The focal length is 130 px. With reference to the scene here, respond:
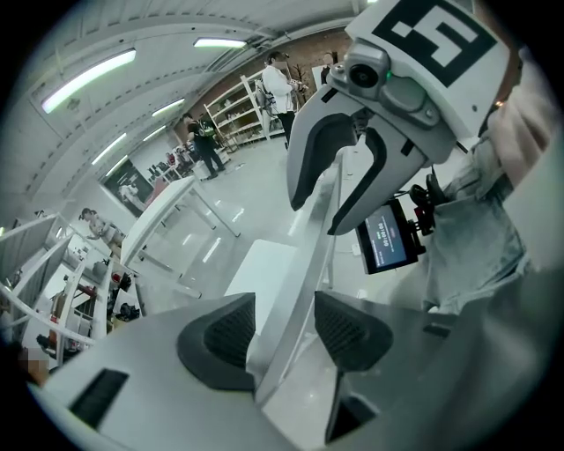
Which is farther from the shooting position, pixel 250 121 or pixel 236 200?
pixel 250 121

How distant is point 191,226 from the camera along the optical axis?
76.47 inches

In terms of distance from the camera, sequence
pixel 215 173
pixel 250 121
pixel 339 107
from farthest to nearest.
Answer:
pixel 250 121
pixel 215 173
pixel 339 107

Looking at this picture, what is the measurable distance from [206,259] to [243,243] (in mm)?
507

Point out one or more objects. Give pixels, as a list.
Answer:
- small dark screen [386,243]

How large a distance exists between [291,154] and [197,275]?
1.63 m

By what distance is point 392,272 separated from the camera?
0.78 m

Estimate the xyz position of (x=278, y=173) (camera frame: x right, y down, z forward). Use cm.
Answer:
(-7.5, -83.3, 206.1)

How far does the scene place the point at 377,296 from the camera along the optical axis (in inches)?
28.77

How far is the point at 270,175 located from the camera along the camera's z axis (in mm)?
2095

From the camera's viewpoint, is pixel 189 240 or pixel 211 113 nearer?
pixel 189 240

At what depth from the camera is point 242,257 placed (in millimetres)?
1236

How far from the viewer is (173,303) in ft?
3.65

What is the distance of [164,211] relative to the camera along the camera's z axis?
29.79 inches

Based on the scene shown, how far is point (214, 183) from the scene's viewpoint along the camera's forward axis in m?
2.76

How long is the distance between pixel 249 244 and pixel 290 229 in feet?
1.43

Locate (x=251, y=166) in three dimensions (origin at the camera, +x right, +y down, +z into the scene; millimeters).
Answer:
(-675, -1221, 2638)

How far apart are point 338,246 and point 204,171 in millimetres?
3559
